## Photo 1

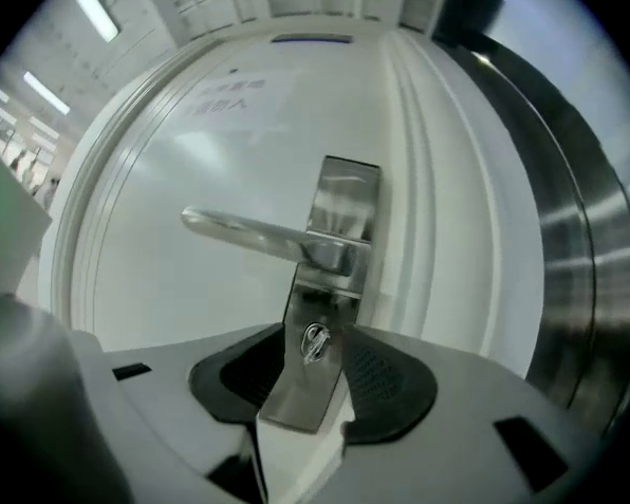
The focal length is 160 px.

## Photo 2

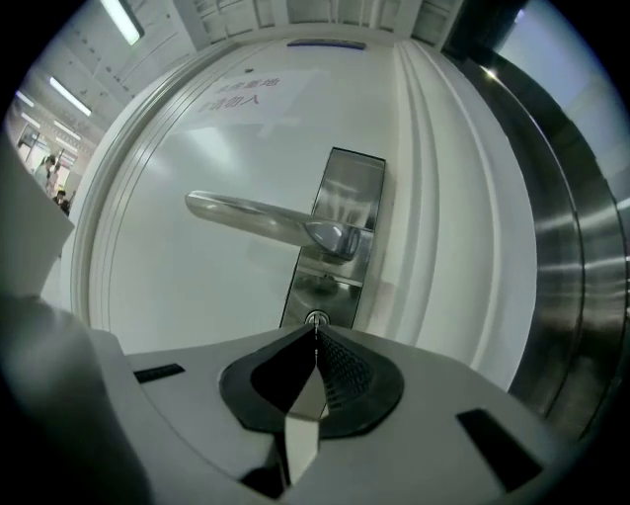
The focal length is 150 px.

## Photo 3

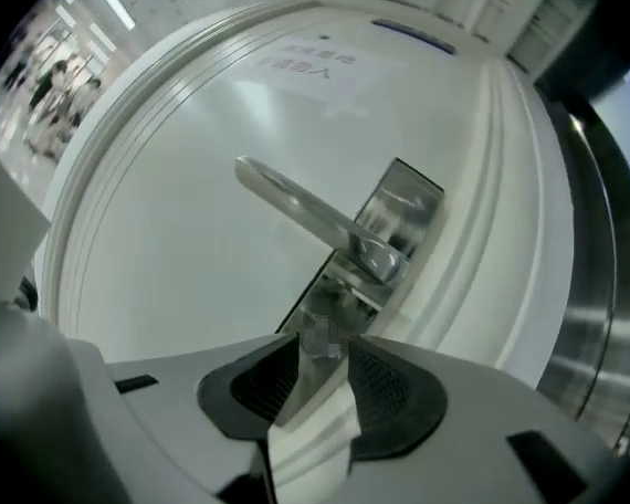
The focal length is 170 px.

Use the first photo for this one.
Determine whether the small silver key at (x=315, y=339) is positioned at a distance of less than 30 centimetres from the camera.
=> Yep.
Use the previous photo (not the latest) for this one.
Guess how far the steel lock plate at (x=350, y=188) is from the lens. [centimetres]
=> Around 15.1 centimetres.
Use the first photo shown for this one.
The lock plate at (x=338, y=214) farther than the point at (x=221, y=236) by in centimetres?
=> Around 6.0 centimetres.
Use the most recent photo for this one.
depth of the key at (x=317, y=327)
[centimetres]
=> Around 14.0 centimetres.
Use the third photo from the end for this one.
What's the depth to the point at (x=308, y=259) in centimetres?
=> Around 9.5 centimetres.
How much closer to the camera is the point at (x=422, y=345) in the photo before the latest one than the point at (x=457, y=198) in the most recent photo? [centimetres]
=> 5.6 centimetres.
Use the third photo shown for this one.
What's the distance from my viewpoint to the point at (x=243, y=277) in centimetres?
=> Around 16.2 centimetres.
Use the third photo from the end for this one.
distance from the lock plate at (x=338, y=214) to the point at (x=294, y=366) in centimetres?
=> Around 15.7 centimetres.
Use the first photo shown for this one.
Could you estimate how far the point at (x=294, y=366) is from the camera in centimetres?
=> Around 13.3 centimetres.
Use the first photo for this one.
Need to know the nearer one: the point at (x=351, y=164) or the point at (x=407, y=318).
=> The point at (x=407, y=318).
